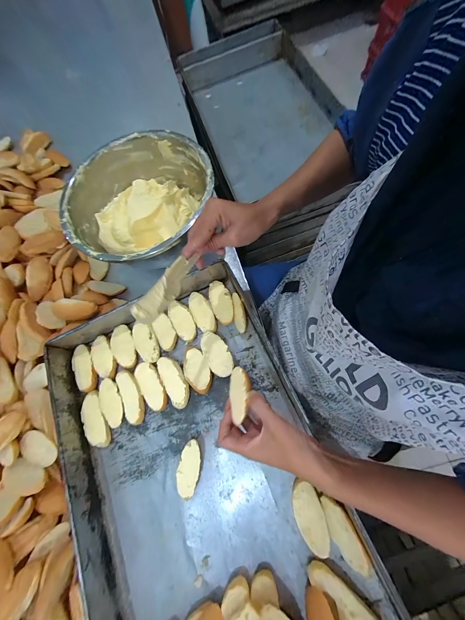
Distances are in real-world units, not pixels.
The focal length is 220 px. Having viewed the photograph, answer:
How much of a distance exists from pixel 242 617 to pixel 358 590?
0.512 feet

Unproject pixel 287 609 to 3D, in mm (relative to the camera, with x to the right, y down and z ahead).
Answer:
(73, 403, 299)

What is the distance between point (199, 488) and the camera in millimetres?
357

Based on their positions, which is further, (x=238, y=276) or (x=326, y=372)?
(x=238, y=276)

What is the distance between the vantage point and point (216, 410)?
389 millimetres

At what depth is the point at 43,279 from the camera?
18.49 inches

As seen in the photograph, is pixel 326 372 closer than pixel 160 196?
Yes

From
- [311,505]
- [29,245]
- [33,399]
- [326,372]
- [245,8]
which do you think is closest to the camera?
[326,372]

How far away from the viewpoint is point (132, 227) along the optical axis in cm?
43.1

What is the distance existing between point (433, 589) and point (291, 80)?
145.4 cm

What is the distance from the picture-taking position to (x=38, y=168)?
576 mm

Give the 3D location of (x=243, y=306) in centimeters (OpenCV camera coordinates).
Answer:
(2.1, -0.7, 41.2)

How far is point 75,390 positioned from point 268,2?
7.594ft

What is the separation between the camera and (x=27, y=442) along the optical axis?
37.3cm

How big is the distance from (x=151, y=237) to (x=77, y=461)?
1.350 feet

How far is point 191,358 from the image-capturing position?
0.405 metres

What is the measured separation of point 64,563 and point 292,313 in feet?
1.603

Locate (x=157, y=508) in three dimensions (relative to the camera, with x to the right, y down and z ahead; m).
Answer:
(-0.120, 0.319, 0.357)

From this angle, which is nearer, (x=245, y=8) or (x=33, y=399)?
(x=33, y=399)

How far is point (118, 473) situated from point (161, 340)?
0.231m

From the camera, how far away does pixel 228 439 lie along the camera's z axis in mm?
304

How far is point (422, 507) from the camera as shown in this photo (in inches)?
8.82

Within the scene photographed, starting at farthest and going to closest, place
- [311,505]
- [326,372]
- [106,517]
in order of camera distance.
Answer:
[106,517] > [311,505] > [326,372]
